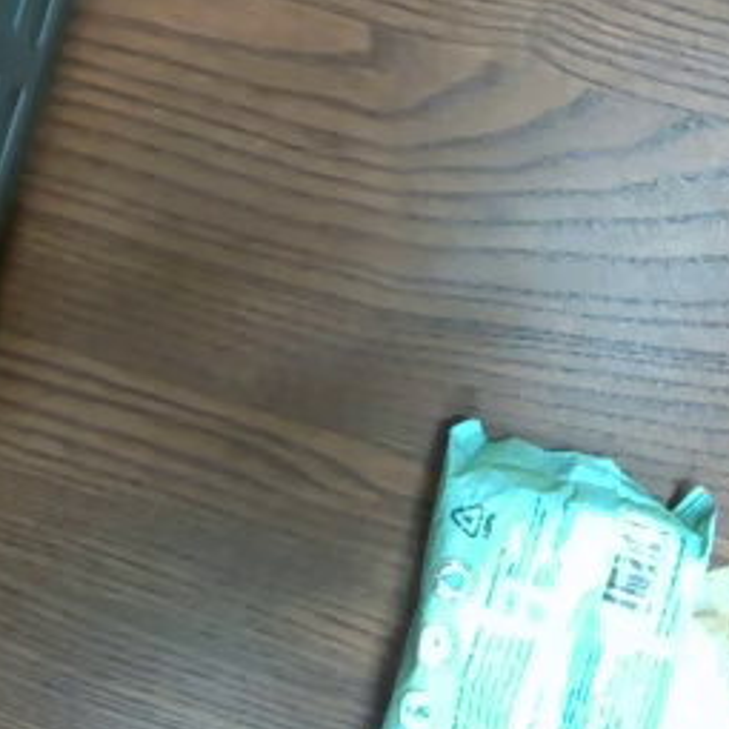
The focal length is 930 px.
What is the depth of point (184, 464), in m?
0.288
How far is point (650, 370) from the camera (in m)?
0.277
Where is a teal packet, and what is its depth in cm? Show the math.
Position in the image: (561, 576)
Edges: (419, 604), (669, 665)
Apparent size = sqrt((669 - 419)**2 + (665 - 604)**2) = 257 px
Physical size ~ 7.0 cm
Distance from the camera = focal length * physical size / apparent size = 930 * 7.0 / 257 = 25.3 cm
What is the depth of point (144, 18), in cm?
28.6
